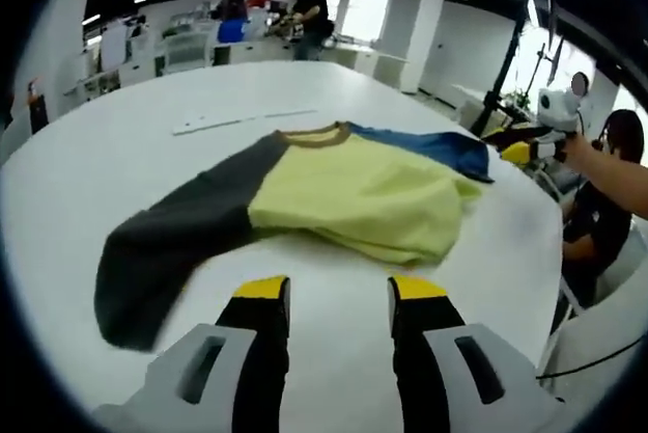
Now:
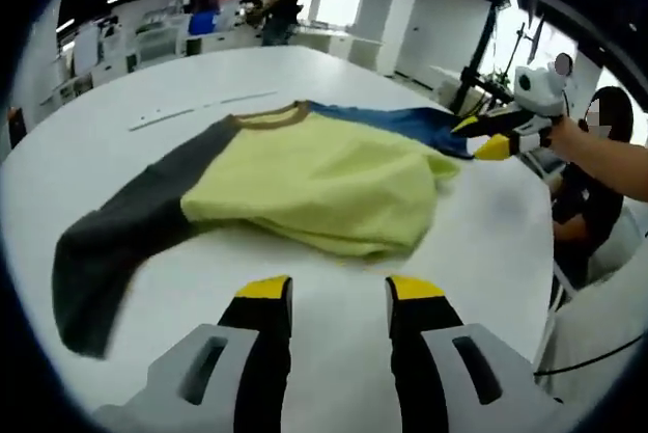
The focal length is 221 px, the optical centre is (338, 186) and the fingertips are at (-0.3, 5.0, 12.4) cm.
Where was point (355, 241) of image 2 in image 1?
[397, 250]
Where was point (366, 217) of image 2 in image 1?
[406, 230]
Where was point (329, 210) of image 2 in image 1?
[375, 223]
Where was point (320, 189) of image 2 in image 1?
[367, 205]
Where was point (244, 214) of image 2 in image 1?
[303, 224]
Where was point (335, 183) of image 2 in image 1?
[380, 201]
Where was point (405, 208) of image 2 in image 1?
[438, 224]
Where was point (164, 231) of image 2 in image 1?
[226, 236]
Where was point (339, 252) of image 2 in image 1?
[384, 259]
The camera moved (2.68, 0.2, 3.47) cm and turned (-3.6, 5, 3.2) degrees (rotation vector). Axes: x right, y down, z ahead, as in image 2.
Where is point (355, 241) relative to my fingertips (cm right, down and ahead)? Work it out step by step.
In image 1: (397, 250)
Lens distortion: too large to triangulate
Depth ≈ 16.0 cm
Right of the camera = (x - centre x) × depth / focal length = (355 - 338) × 16.0 / 221 = 1.2 cm
Down from the camera = (y - centre y) × depth / focal length = (241 - 186) × 16.0 / 221 = 4.0 cm
Offset = (right, down, depth) - fingertips = (1.2, 4.0, 16.0) - (-0.3, 5.0, 12.4) = (1.5, -1.0, 3.6) cm
Between the fingers? no
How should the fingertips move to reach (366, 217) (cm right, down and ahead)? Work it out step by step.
In image 1: (406, 230)
Lens distortion: too large to triangulate
Depth ≈ 16.1 cm
Right of the camera = (x - centre x) × depth / focal length = (366 - 338) × 16.1 / 221 = 2.0 cm
Down from the camera = (y - centre y) × depth / focal length = (217 - 186) × 16.1 / 221 = 2.3 cm
Offset = (right, down, depth) - fingertips = (2.0, 2.3, 16.1) - (-0.3, 5.0, 12.4) = (2.3, -2.7, 3.7) cm
Between the fingers? no
